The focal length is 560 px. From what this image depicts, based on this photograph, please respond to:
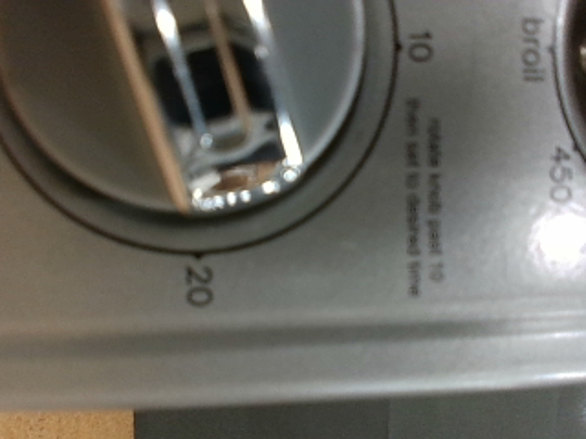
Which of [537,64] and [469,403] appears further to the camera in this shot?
[469,403]

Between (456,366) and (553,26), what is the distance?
0.040 meters

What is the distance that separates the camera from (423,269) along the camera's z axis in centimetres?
6.2

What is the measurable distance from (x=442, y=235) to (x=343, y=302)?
0.013 meters

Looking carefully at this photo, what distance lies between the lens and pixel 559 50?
2.49 inches

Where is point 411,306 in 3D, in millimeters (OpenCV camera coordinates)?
(12, 10, 62)

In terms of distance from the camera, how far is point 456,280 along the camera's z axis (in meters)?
0.063

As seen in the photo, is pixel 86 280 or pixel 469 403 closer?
pixel 86 280

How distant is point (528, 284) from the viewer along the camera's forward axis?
64 mm

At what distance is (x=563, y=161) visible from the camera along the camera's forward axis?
0.064 meters

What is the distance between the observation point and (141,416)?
43.3cm

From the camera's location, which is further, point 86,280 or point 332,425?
point 332,425

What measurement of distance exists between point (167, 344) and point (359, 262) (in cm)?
2.2

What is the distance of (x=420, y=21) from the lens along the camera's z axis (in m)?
0.061

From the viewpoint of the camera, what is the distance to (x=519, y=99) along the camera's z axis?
63 millimetres

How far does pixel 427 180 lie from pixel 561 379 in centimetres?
2.9

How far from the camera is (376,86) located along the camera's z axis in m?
0.061

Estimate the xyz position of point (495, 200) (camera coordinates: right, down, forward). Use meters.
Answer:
(0.022, -0.002, 0.063)

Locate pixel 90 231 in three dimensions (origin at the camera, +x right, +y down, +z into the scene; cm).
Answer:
(-2.2, 0.1, 5.8)
